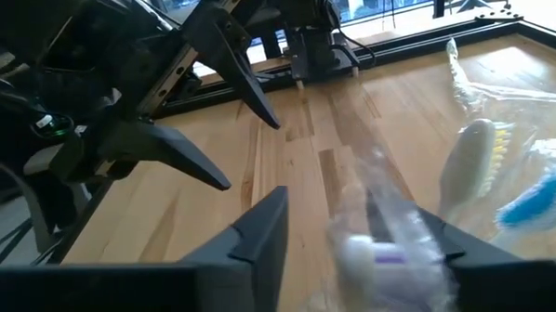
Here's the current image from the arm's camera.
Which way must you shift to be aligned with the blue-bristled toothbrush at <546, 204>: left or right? right
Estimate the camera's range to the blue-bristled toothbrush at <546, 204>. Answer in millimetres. approximately 95 mm
